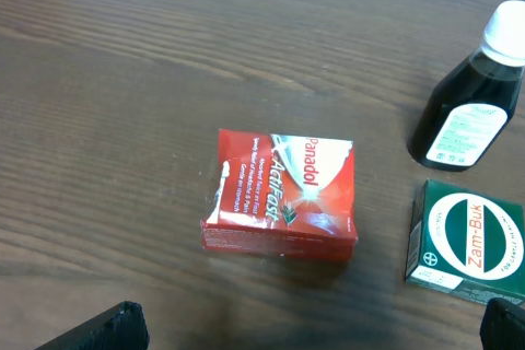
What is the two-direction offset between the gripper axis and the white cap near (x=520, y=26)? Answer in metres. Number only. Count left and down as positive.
-0.109, -0.070
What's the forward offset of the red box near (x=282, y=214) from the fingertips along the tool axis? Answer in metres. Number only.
0.096
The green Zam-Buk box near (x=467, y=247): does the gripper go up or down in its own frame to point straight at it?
down
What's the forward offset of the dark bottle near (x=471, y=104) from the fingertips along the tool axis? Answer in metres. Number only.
0.141
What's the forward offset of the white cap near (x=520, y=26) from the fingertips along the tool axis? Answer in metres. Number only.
0.127
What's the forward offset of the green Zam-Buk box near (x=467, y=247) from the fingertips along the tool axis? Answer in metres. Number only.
0.094
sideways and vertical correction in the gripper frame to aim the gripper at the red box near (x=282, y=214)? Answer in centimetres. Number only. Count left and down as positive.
1.2, 2.2
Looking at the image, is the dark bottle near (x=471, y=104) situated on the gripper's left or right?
right
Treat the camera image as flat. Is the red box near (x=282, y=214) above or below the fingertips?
above
